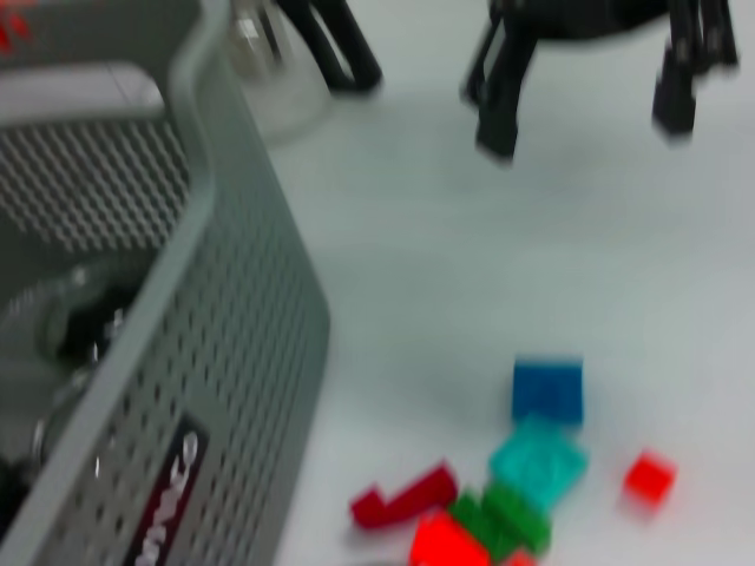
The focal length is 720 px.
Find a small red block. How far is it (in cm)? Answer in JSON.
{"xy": [651, 476], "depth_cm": 29.5}
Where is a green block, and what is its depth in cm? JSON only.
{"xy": [504, 504], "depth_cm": 29.7}
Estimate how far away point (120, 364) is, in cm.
20.5
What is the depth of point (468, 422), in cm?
34.1
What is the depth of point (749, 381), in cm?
32.1
